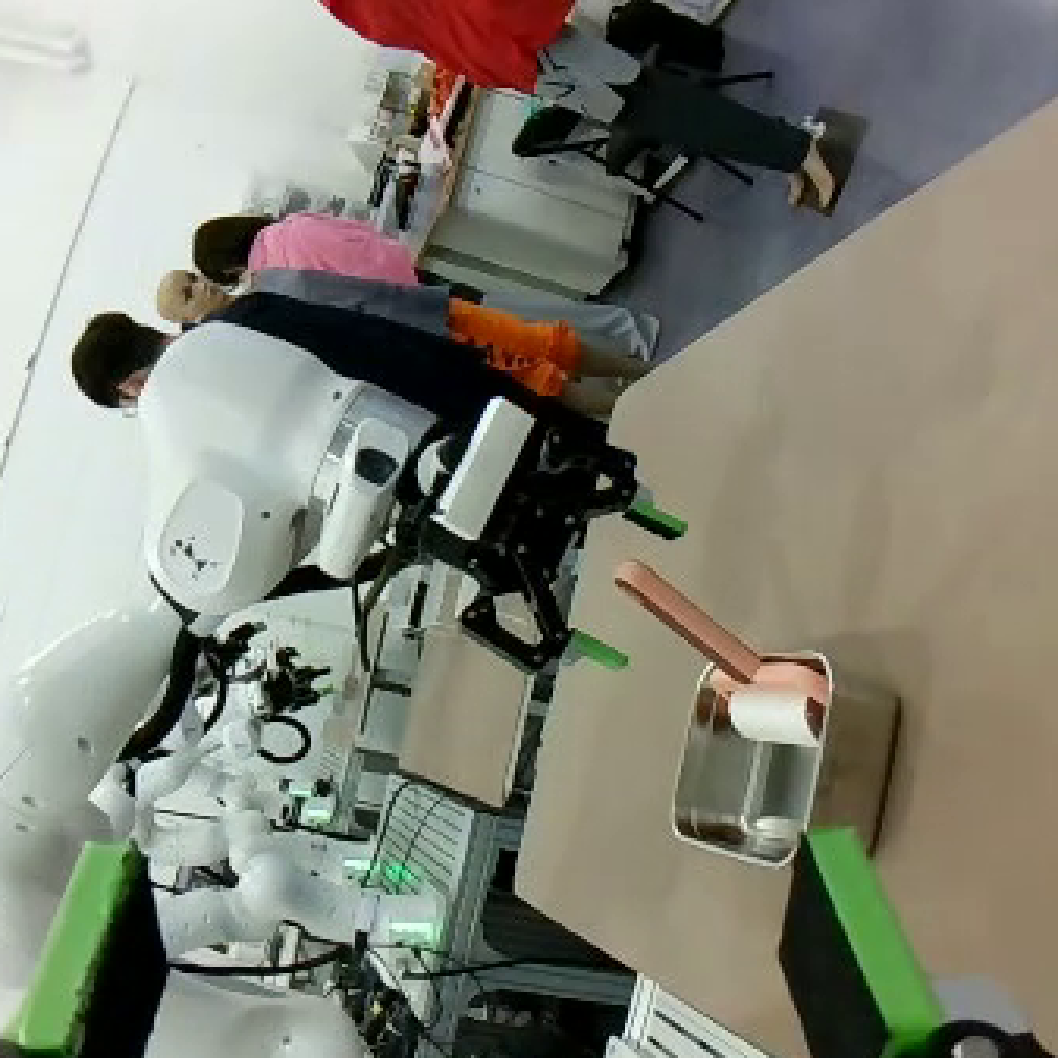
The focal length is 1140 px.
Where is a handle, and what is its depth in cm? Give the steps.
Position in the image: (645, 585)
Opposite edges: (620, 565), (754, 674)
Apparent span = sqrt((754 - 620)**2 + (674 - 565)**2) = 173 px
Real span ~ 10.6 cm
Distance = focal length * real span / apparent span = 1140 * 10.6 / 173 = 69.8 cm
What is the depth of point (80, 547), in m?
5.120
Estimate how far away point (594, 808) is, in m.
1.059
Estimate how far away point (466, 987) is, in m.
2.026
